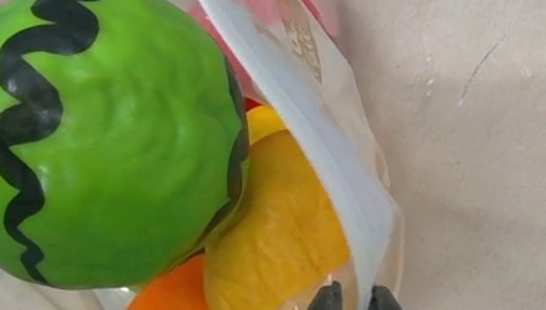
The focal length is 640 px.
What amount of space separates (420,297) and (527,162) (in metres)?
0.077

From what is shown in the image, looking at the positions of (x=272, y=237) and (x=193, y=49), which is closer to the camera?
(x=193, y=49)

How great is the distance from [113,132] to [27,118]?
18 mm

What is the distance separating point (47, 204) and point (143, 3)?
2.07 inches

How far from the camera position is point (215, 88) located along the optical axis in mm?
162

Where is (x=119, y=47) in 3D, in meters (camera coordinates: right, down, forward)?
(-0.034, -0.024, 0.150)

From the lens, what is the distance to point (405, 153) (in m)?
0.289

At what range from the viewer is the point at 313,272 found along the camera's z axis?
7.44 inches

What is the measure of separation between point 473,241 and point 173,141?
6.57 inches

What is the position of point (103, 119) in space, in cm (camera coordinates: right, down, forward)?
(-3.6, -0.7, 14.5)

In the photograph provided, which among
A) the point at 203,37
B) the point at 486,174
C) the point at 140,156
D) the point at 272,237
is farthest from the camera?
the point at 486,174

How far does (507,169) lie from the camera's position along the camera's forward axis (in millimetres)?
265

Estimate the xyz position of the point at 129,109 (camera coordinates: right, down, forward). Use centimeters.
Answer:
(-3.1, -1.0, 14.7)

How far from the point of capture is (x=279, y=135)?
0.198 m

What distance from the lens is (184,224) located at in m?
0.160

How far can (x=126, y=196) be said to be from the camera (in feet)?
0.488

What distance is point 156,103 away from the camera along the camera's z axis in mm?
149

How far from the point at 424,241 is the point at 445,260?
13 mm

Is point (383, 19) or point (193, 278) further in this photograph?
point (383, 19)

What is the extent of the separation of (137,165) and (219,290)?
6.7cm

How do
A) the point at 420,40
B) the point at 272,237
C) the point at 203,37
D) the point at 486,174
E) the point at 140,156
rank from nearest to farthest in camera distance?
1. the point at 140,156
2. the point at 203,37
3. the point at 272,237
4. the point at 486,174
5. the point at 420,40

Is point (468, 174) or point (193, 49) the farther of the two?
point (468, 174)

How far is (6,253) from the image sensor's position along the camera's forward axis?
0.510ft
